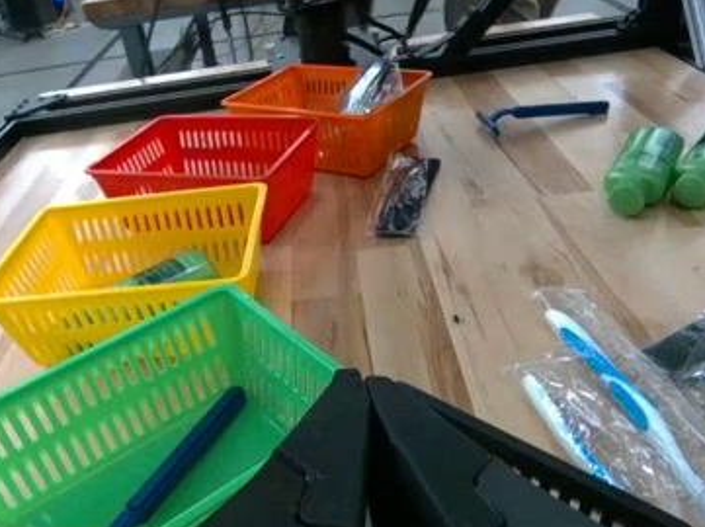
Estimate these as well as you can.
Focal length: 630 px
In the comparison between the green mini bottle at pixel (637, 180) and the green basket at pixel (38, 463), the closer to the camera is the green basket.
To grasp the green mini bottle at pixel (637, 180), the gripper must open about 0.04 m.
